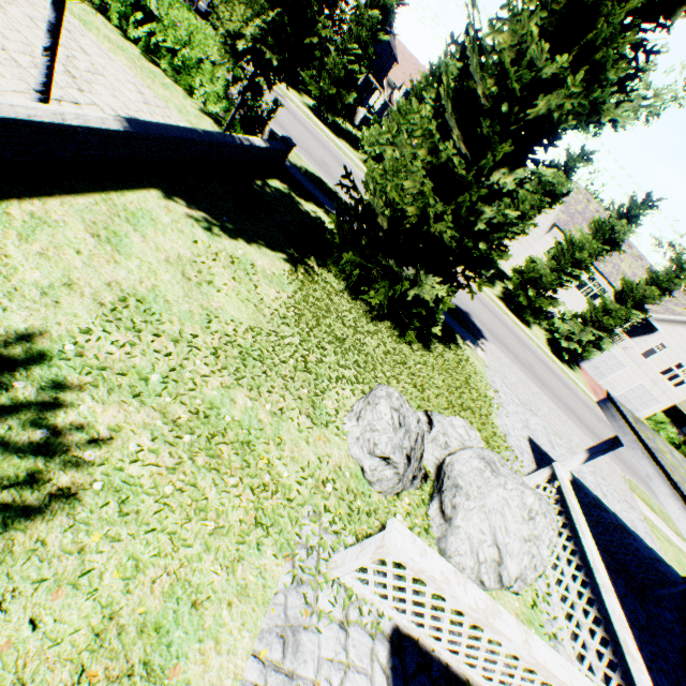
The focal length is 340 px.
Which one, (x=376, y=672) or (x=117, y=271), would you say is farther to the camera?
(x=117, y=271)

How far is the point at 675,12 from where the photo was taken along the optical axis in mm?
5645

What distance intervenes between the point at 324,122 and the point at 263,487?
28.6 meters

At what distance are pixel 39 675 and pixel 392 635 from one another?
337 cm

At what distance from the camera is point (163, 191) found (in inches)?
263

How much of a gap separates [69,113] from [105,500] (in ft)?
17.2

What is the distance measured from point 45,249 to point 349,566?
5214 millimetres

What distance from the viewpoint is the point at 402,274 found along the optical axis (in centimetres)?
904

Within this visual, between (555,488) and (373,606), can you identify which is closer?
(373,606)

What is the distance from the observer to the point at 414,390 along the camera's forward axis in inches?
320

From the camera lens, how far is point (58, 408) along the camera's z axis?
3.26 metres

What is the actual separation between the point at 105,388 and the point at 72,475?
37.3 inches

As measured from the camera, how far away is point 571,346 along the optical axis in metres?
27.6

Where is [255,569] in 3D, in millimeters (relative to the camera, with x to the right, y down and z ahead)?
(-893, 2317, 3506)

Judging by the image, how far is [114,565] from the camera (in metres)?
2.83

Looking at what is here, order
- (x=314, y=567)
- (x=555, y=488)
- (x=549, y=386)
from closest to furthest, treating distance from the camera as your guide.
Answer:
(x=314, y=567) < (x=555, y=488) < (x=549, y=386)

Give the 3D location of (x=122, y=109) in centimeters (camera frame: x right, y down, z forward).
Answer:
(-489, -517, 761)

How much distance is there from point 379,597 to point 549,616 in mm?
4335

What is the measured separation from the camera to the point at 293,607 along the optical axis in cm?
351

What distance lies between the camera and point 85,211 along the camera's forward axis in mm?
5031

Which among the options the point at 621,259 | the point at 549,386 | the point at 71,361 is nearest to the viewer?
the point at 71,361

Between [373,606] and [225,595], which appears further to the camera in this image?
[373,606]

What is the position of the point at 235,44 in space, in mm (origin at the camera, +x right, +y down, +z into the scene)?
(-2701, -7486, 8602)
